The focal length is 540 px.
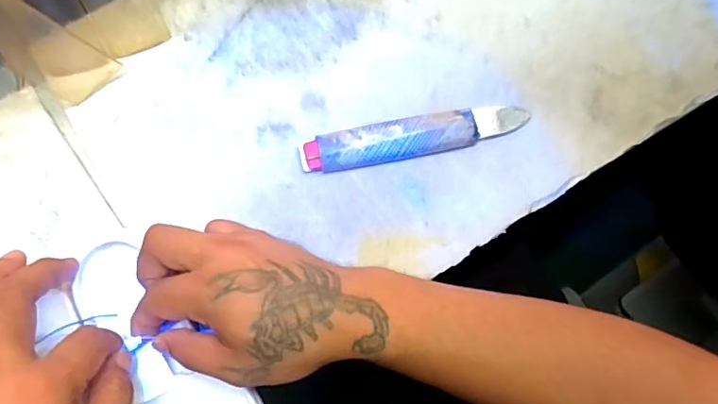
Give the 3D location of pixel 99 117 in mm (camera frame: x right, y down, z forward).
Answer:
(-187, -61, 376)

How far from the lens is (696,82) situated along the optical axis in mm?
421

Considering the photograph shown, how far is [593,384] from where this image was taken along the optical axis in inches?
11.42

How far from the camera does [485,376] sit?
0.30 metres

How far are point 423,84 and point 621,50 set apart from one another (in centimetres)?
14.9

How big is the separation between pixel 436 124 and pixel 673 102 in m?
0.18

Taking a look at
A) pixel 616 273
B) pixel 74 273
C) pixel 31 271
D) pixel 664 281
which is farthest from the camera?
pixel 616 273

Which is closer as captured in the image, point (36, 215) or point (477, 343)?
point (477, 343)

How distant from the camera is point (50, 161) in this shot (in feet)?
1.22

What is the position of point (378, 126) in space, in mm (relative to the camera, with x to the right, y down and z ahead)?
(13, -54, 390)

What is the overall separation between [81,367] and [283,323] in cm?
10.7

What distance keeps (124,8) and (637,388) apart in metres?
0.41

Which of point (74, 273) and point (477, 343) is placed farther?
point (74, 273)

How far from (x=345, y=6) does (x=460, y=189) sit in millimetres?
162

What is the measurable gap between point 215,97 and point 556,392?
0.29 metres

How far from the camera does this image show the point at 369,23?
41.1 centimetres

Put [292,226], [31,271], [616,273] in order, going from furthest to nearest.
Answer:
[616,273] → [292,226] → [31,271]

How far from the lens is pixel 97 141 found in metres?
0.38

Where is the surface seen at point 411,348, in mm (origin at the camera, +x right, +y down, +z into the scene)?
(29, 82, 301)

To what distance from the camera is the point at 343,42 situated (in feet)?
1.33

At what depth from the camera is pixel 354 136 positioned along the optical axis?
1.262ft

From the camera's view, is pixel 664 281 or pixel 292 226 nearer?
pixel 292 226

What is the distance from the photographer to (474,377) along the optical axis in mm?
301
